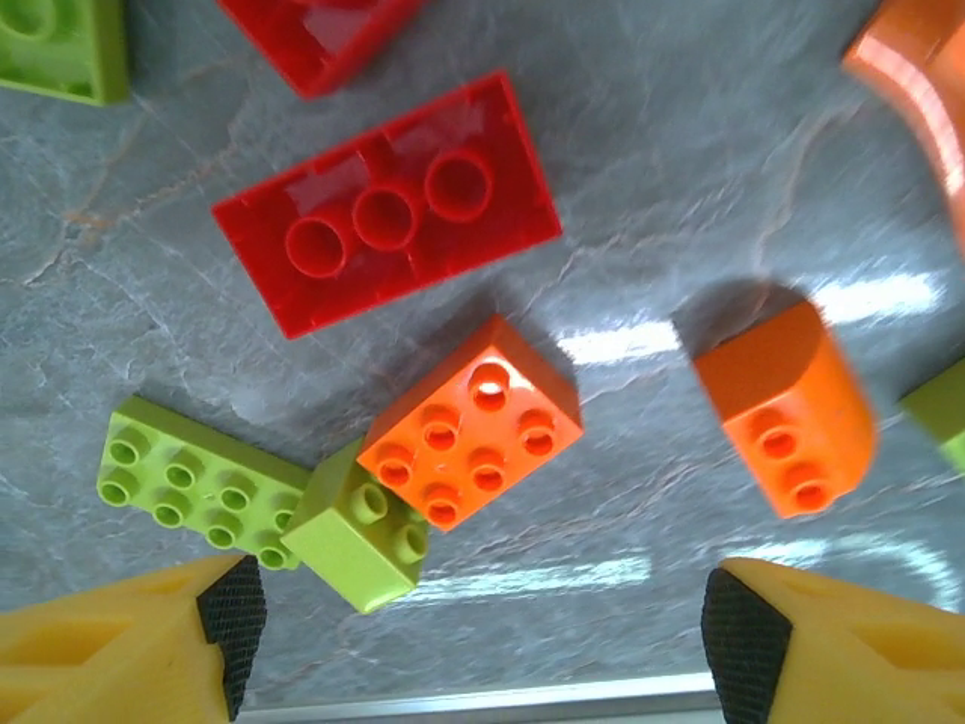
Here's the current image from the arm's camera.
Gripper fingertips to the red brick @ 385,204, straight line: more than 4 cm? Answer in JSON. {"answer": true}
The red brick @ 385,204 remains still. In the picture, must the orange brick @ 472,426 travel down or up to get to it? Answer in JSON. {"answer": "up"}
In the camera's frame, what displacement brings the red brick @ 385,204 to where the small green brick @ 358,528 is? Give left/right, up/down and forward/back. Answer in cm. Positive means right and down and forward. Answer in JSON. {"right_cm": -1.0, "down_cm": 7.2, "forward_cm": 2.3}
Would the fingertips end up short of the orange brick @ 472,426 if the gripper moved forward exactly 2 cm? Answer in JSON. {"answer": true}
